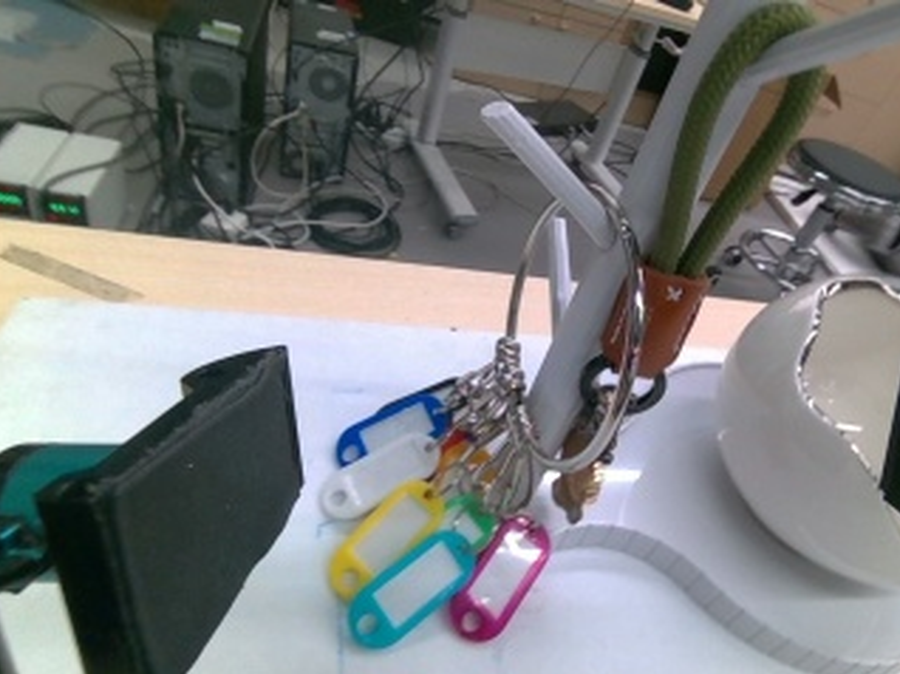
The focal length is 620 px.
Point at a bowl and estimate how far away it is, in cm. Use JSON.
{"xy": [793, 417], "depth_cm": 22.9}
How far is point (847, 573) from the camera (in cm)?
24.7
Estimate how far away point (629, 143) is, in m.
2.395
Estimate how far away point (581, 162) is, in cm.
204.8
